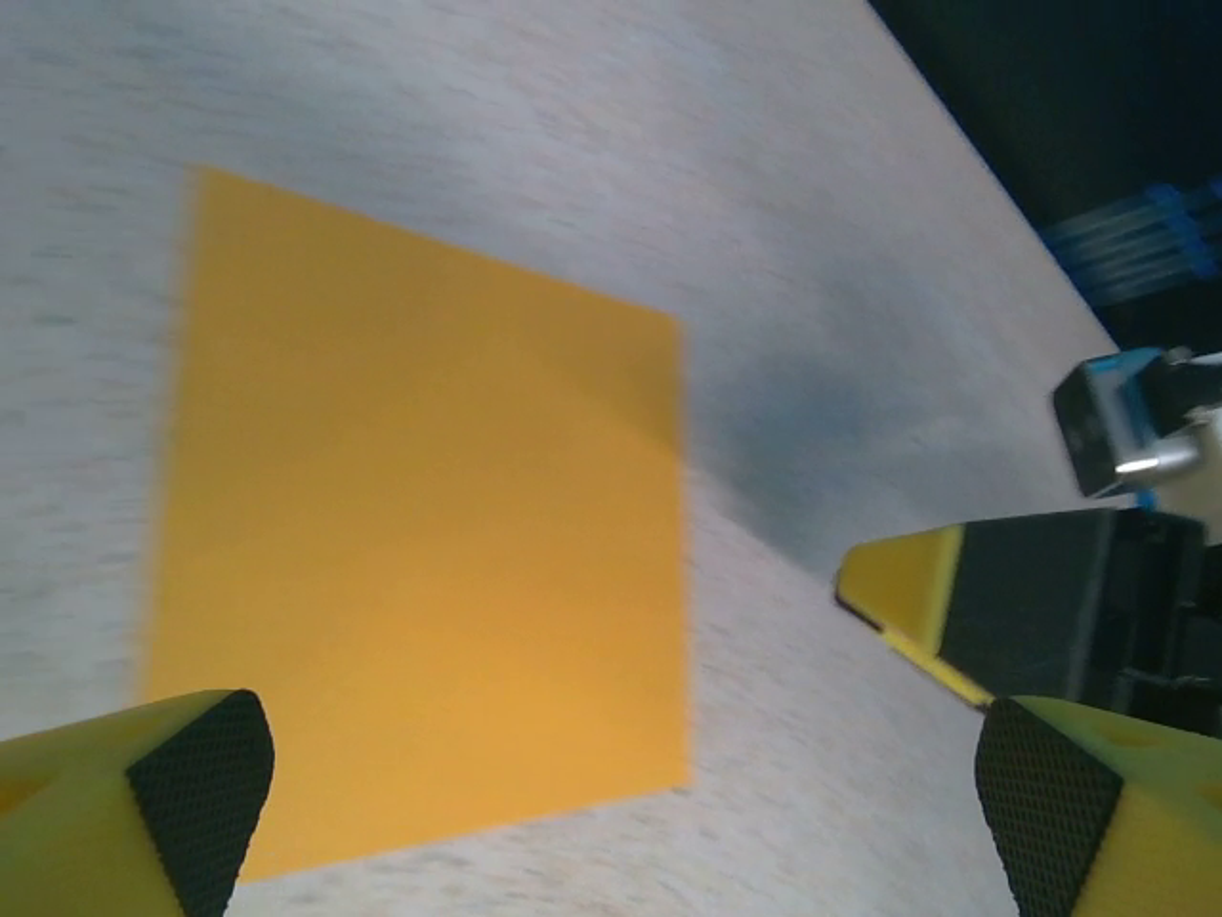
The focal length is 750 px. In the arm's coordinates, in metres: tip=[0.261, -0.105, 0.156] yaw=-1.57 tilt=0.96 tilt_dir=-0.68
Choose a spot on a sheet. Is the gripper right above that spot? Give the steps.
Sheet: pixel (421, 554)
Going straight down, the gripper lands at: (262, 667)
Gap right in the image ≈ 0.045 m
Gap up in the image ≈ 0.034 m
Image right, in the arm's axes = (cos(yaw), sin(yaw)) = (cos(-1.57), sin(-1.57)) = (0.001, -1.000)
Image up, in the arm's axes = (-sin(yaw), cos(yaw)) = (1.000, 0.001)
Move = gap right · image right + gap up · image up = 0.045 · (0.001, -1.000) + 0.034 · (1.000, 0.001) = (0.034, -0.045) m
Goal = tip + move = (0.261, -0.105) + (0.034, -0.045) = (0.295, -0.150) m
Length of the move = √(0.034² + (-0.045)²) = 0.056 m
Lined up (within 0.02 m)? 0.056 ≥ 0.02, so no
